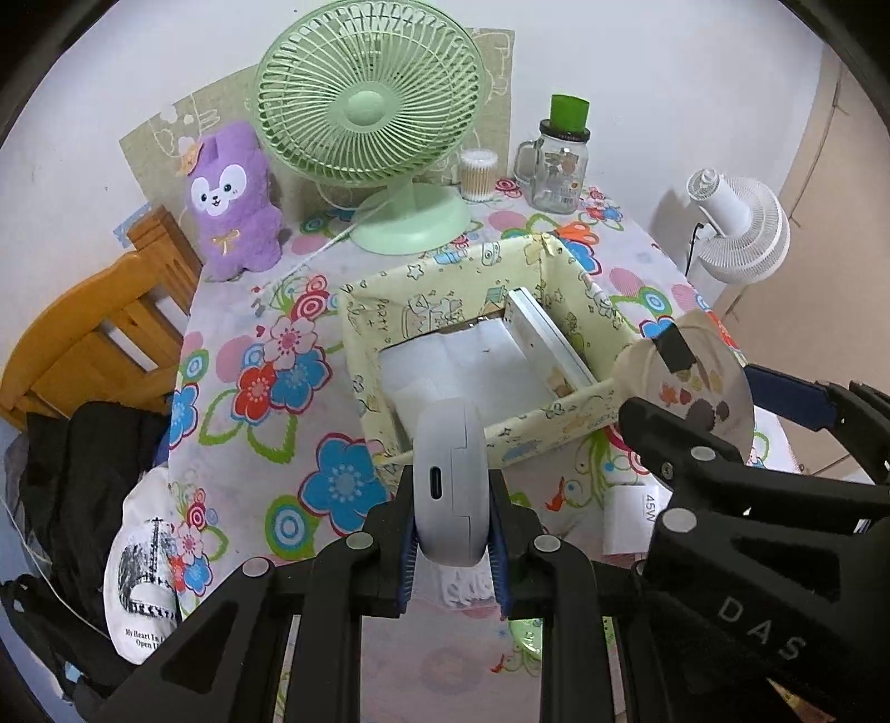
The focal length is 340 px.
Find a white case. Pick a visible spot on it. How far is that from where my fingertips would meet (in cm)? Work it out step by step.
Where the fingertips would meet: at (448, 477), depth ≈ 13.1 cm
White case: at (451, 479), depth ≈ 8.7 cm
Forward = object depth − fingertip depth = 8.7 − 13.1 = -4.4 cm
Right of the fingertips ≈ 0.1 cm
Down from the fingertips ≈ -1.1 cm
Total distance = √(forward² + right² + down²) = √((-4.4)² + 0.1² + (-1.1)²) = 4.5 cm
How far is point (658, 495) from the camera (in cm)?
23.4
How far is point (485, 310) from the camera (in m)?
0.323
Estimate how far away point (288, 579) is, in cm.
6.7
